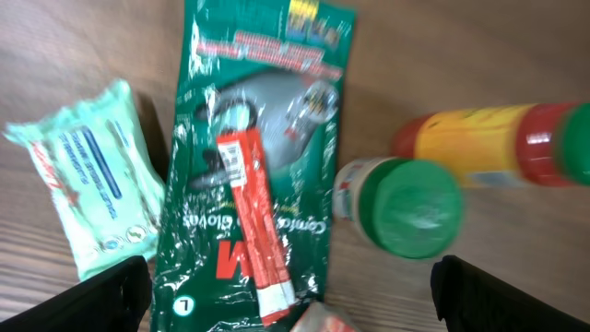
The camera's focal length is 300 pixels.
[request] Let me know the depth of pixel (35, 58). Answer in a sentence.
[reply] The camera sees pixel (35, 58) at a depth of 0.217 metres.
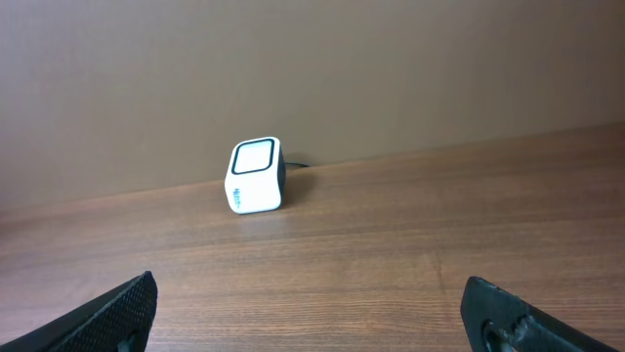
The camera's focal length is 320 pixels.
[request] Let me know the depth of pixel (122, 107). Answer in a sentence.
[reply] The camera sees pixel (122, 107) at a depth of 0.633 metres.
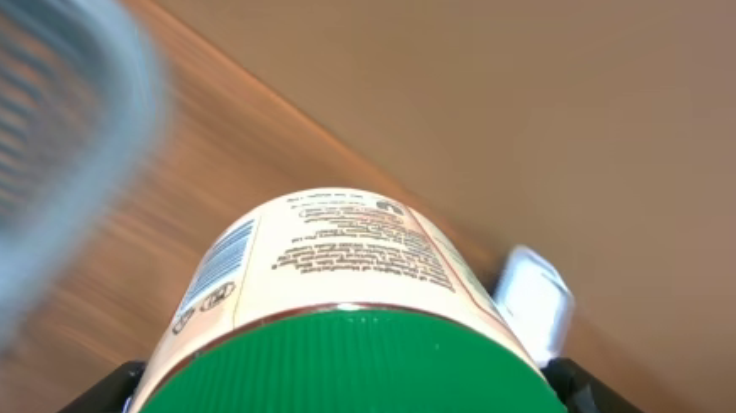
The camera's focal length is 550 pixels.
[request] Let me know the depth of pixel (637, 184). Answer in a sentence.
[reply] The camera sees pixel (637, 184) at a depth of 0.637 metres.
